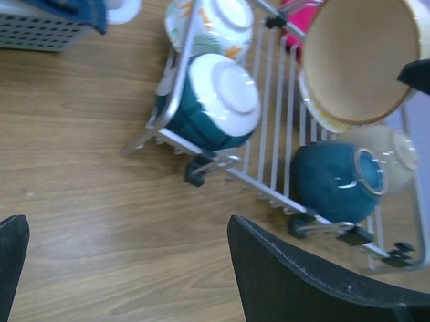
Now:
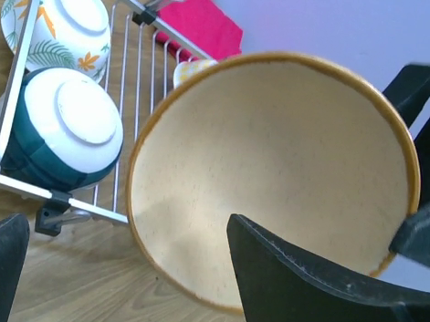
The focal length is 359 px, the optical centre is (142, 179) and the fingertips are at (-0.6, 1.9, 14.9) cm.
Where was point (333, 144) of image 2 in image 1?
out of view
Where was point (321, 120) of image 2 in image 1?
out of view
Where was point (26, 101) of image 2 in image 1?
[190, 75]
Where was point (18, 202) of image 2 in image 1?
[167, 162]
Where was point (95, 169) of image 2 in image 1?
[237, 134]
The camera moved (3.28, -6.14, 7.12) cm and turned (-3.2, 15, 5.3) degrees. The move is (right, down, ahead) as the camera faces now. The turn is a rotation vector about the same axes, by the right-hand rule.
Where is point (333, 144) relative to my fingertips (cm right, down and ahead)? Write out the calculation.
Same point in image 1: out of view, so can't triangulate
Depth by eye ≈ 13.7 cm
Right of the camera = (x - centre x) · depth / focal length = (333 - 142) · 13.7 / 359 = 7.3 cm
Down from the camera = (y - centre y) · depth / focal length = (144 - 179) · 13.7 / 359 = -1.3 cm
From the fingertips = (right, down, depth) - fingertips = (7.3, -1.3, 13.7) - (-0.6, 1.9, 14.9) = (7.9, -3.2, -1.2) cm
Between the fingers? no
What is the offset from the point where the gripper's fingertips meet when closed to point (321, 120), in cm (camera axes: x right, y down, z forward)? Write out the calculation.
Same point in image 1: out of view, so can't triangulate
Depth by eye ≈ 13.4 cm
Right of the camera = (x - centre x) · depth / focal length = (321 - 142) · 13.4 / 359 = 6.7 cm
Down from the camera = (y - centre y) · depth / focal length = (120 - 179) · 13.4 / 359 = -2.2 cm
From the fingertips = (right, down, depth) - fingertips = (6.7, -2.2, 13.4) - (-0.6, 1.9, 14.9) = (7.3, -4.1, -1.5) cm
Between the fingers? no
